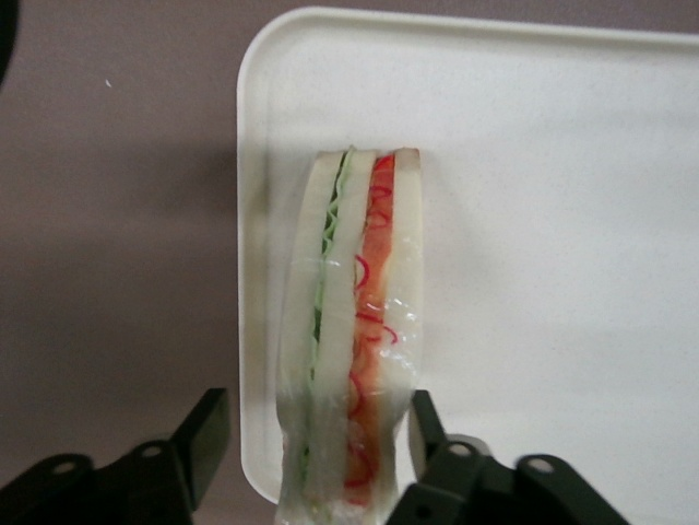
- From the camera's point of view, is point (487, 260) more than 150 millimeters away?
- yes
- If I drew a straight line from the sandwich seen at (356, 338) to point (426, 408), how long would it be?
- 31 millimeters
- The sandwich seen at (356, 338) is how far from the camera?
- 138 millimeters
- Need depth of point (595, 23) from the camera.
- 172 millimeters
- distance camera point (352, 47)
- 180 millimeters
